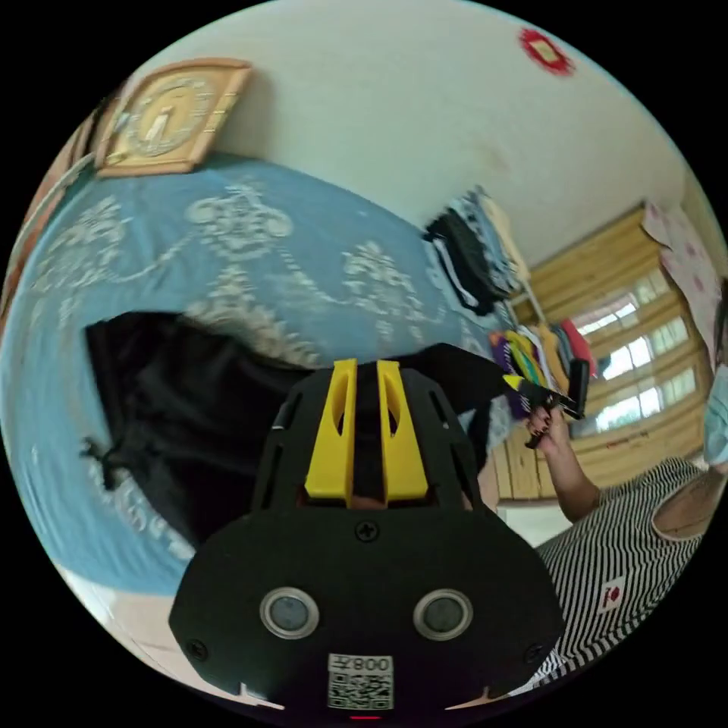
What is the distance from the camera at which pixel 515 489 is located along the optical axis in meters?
1.60

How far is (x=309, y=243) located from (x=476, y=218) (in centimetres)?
70.5

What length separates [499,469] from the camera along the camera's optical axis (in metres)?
1.77

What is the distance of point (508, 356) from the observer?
0.90 m

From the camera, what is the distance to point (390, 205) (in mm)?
783

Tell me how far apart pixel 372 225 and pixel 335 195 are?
0.592 feet

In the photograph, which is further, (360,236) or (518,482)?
(518,482)

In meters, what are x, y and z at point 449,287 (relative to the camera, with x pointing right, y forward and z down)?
(0.354, 0.837, -0.356)

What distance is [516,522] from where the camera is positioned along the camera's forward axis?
1.49 meters

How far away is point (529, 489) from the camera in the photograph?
1479 millimetres

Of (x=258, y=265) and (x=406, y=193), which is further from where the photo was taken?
(x=406, y=193)

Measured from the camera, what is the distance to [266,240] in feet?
1.32

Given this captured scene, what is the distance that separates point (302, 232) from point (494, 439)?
96.7 cm

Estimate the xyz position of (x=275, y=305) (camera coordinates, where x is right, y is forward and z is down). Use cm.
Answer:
(-17.6, 37.8, -12.5)

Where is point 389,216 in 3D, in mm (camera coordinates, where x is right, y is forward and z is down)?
(98, 785, -667)

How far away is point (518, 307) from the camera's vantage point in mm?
1510

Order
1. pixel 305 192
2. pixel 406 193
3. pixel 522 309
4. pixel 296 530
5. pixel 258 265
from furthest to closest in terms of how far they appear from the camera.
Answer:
pixel 522 309
pixel 406 193
pixel 305 192
pixel 258 265
pixel 296 530

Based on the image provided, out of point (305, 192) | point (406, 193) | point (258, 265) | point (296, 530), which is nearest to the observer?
point (296, 530)

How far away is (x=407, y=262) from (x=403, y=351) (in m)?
0.40

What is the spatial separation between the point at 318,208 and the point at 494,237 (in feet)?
2.15

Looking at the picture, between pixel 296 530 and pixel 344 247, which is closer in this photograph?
pixel 296 530

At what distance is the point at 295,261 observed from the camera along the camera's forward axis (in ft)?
1.43

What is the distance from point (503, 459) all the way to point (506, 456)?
48mm
